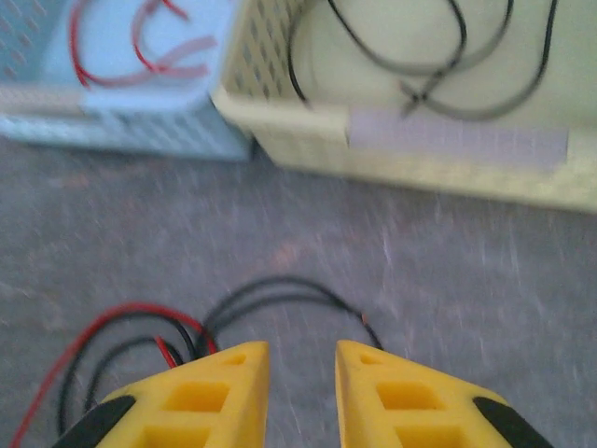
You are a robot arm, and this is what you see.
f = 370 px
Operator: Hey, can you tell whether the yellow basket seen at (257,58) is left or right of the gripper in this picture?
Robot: left
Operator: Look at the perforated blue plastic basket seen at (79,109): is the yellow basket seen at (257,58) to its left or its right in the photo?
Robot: right
